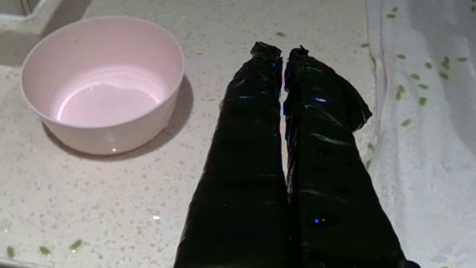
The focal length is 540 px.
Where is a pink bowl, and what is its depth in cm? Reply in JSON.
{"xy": [104, 69], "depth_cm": 44.0}
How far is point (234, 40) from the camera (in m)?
0.485
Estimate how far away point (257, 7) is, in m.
0.521
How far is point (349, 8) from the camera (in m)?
0.523
